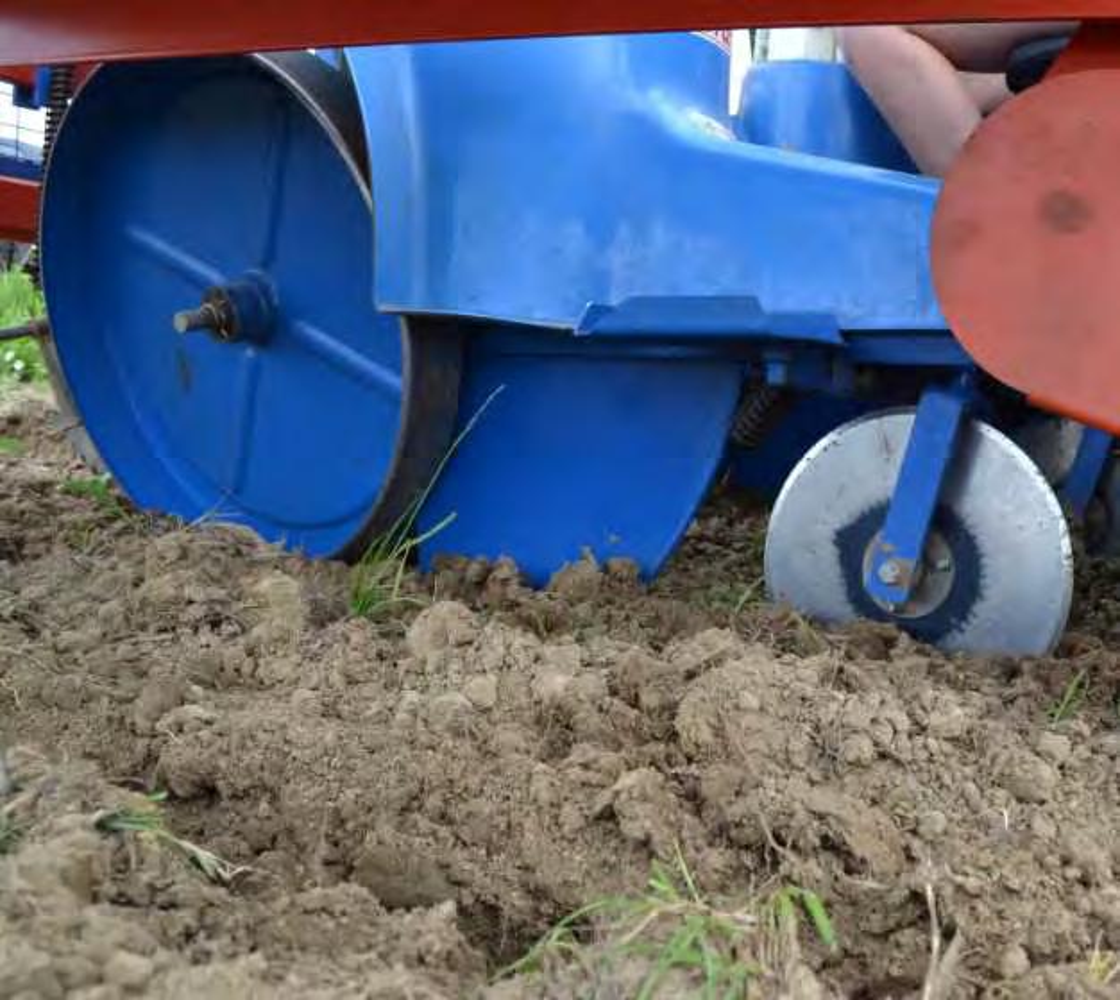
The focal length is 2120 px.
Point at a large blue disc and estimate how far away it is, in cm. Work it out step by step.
Pixel: (212, 228)
Edge pixels: (151, 67), (312, 553)
Apparent size = √((312 − 151)² + (553 − 67)²) = 512 px
True size ≈ 64.6 cm
Depth = focal length × true size / apparent size = 2120 × 64.6 / 512 = 267.5 cm
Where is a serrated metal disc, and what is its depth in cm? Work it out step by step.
Pixel: (977, 508)
Edge pixels: (777, 501), (1070, 569)
Apparent size = √((1070 − 777)² + (569 − 501)²) = 301 px
True size ≈ 30.3 cm
Depth = focal length × true size / apparent size = 2120 × 30.3 / 301 = 213.4 cm
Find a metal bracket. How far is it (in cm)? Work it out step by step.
Pixel: (916, 494)
Edge pixels: (881, 605), (959, 380)
Apparent size = √((959 − 881)² + (605 − 380)²) = 238 px
True size ≈ 23.8 cm
Depth = focal length × true size / apparent size = 2120 × 23.8 / 238 = 212.0 cm
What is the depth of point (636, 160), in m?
2.247
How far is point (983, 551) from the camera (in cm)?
211.9
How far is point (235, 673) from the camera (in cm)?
208.0
